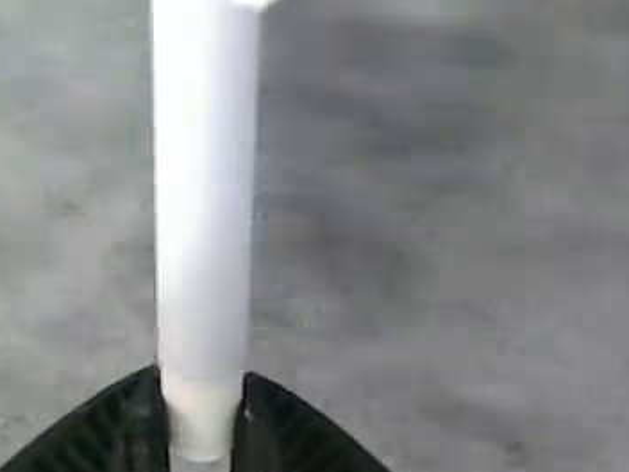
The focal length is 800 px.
How far from the surface at 628,288 is the surface at 501,213?
A. 123 mm B. 41 mm C. 24 mm D. 71 mm
Answer: C
Find the distance between the surface at 399,127 and the camera.
A. 209 mm B. 629 mm C. 120 mm D. 362 mm
Answer: C
Estimate the camera's range to the surface at 522,404.
A. 214 mm B. 146 mm
Answer: B
Distance from camera: which is greater, the surface at 452,99 or the surface at 461,360?
A. the surface at 452,99 B. the surface at 461,360
Answer: B
What is the distance between the surface at 522,404 and the surface at 399,127, measured point to point?
A. 85 mm B. 58 mm
Answer: B
